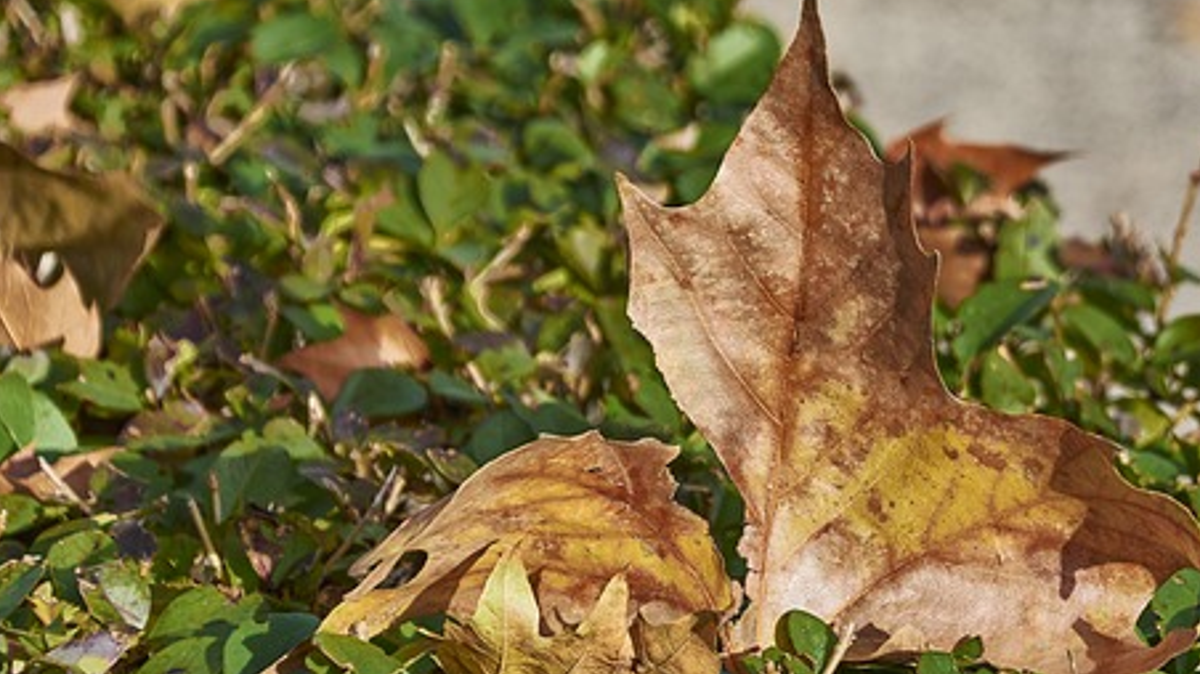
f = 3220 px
farther from lens, pixel <434, 54> or the smaller dried leaf at pixel <564, 566>: Pixel <434, 54>.
closer to viewer the dry leaf fragment at pixel <882, 417> vs pixel <277, 49>: The dry leaf fragment at pixel <882, 417>.
distance between the smaller dried leaf at pixel <564, 566> and pixel <1190, 608>: 4.4 in.
